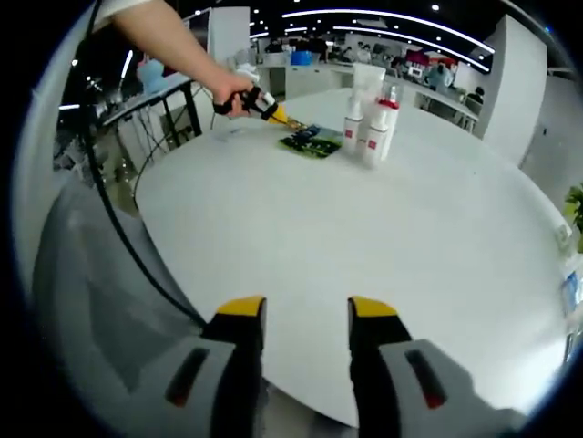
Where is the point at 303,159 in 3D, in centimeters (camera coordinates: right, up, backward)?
(-0.1, 10.2, -35.0)

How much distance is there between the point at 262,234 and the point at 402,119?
66.8cm

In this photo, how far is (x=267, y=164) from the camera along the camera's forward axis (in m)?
0.338

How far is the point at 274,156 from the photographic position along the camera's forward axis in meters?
0.356

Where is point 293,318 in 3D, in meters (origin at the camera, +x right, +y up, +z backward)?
(-0.011, -0.102, -0.166)

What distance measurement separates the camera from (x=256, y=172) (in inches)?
12.60

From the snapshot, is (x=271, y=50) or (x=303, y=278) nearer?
(x=303, y=278)

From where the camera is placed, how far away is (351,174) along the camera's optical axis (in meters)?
0.321

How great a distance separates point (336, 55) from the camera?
366.7 centimetres

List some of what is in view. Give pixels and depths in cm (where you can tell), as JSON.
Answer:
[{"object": "round white table", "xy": [383, 247], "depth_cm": 22.1}, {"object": "black cable", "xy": [127, 247]}, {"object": "dark green packet", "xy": [313, 142], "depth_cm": 39.2}]

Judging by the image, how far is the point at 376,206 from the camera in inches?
10.59

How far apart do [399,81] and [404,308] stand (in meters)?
2.854

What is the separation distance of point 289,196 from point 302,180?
0.045 m

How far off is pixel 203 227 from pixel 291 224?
0.123m

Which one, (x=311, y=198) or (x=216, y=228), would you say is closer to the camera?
(x=216, y=228)

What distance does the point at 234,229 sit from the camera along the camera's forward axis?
0.781 ft

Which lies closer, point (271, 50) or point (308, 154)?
point (308, 154)

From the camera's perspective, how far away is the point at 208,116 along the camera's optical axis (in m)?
1.604
